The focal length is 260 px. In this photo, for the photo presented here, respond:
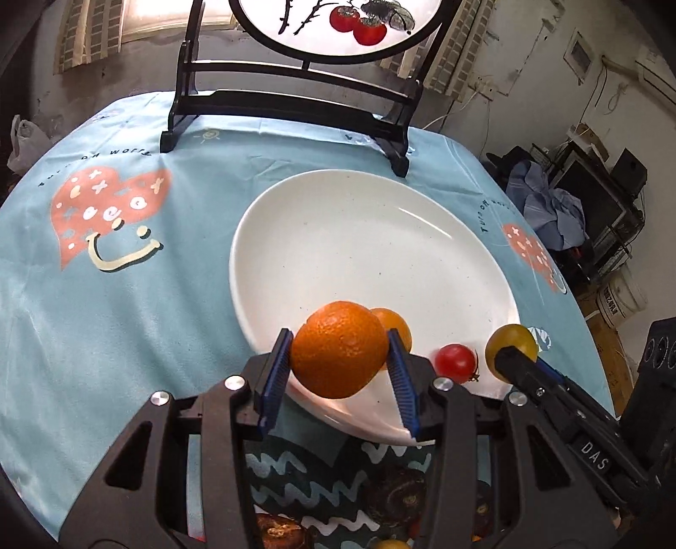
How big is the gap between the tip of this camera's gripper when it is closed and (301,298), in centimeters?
5.9

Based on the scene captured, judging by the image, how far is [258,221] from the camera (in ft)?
0.605

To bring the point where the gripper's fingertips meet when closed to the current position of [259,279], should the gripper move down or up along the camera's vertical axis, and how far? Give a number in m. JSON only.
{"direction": "up", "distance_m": 0.027}

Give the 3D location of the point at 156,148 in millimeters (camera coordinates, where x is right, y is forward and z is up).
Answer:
(-235, 249, 155)

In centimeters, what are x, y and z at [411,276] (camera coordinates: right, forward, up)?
(6.7, 23.1, -0.8)

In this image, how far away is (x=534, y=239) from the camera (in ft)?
1.276

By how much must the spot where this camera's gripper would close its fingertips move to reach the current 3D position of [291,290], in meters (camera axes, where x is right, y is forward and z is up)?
(-0.033, 0.053, 0.018)

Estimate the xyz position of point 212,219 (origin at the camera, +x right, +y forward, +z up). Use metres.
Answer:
(-0.110, 0.206, 0.042)

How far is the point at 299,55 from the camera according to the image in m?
0.265

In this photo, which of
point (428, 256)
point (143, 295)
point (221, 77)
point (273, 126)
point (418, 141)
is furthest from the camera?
point (221, 77)

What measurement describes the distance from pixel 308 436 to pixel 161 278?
14.7cm

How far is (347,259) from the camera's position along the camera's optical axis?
0.722ft

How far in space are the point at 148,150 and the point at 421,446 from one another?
414mm

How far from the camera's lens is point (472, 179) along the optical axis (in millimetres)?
437

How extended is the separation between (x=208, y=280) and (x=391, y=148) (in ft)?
1.140

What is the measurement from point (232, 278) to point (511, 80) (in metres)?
1.398

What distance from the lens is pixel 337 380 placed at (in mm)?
96

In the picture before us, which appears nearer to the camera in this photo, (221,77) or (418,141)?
(418,141)

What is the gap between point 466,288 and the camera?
0.242 metres

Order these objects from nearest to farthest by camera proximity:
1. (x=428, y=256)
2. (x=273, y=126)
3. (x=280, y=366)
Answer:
(x=280, y=366) < (x=428, y=256) < (x=273, y=126)

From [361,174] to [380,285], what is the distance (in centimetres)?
12.5

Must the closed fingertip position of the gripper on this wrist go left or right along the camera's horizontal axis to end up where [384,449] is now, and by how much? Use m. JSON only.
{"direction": "right", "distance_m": 0.029}

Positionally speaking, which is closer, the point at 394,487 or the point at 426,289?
the point at 394,487

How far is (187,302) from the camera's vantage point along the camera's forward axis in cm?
15.6

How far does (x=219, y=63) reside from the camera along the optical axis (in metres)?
0.243

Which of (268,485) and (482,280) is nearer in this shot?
(268,485)

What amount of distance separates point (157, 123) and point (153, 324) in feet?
1.143
